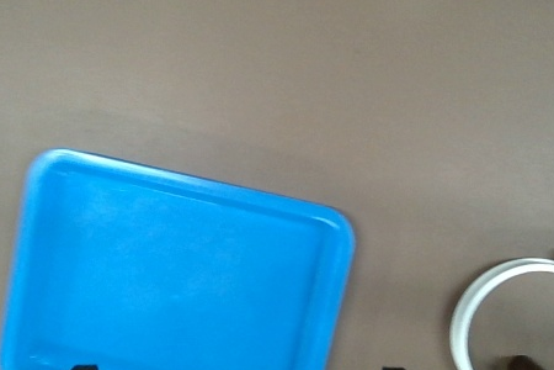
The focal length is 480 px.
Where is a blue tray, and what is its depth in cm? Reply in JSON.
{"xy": [193, 286], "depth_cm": 51.0}
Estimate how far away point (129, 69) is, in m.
0.490
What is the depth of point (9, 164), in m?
0.504
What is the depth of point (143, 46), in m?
0.487
